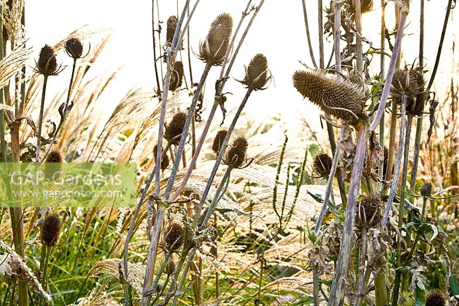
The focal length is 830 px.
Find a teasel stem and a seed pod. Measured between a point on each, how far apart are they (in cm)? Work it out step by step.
Teasel stem: at (349, 220), depth ≈ 77.6 cm
Seed pod: at (331, 95), depth ≈ 79.2 cm
Difference in the image plane ≈ 12.0 cm
Depth difference = 79.2 − 77.6 = 1.6 cm
Straight-line distance = √(difference in the image plane² + depth difference²) = √(12.0² + 1.6²) = 12.1 cm
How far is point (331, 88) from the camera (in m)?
0.789
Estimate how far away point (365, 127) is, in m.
0.789
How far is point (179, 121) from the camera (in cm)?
99.9
